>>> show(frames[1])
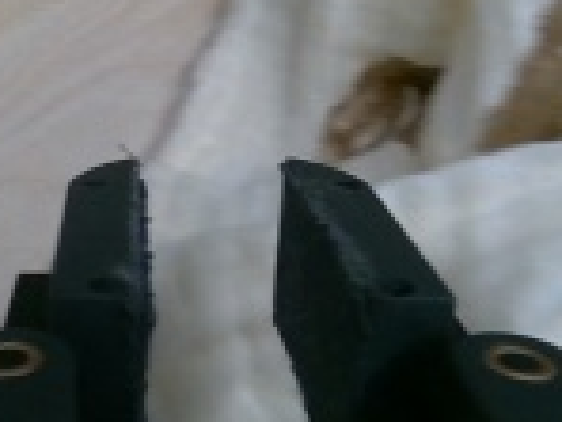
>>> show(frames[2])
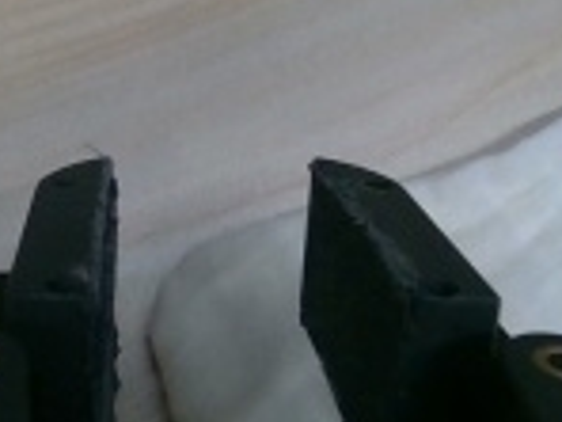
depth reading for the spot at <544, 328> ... 131 millimetres
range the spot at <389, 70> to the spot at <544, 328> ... 48 millimetres
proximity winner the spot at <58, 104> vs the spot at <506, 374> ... The spot at <506, 374>
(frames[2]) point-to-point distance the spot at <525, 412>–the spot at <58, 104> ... 89 millimetres
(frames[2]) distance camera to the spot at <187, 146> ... 132 millimetres
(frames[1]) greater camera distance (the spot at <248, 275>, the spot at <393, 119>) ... The spot at <393, 119>
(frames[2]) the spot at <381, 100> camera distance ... 142 millimetres
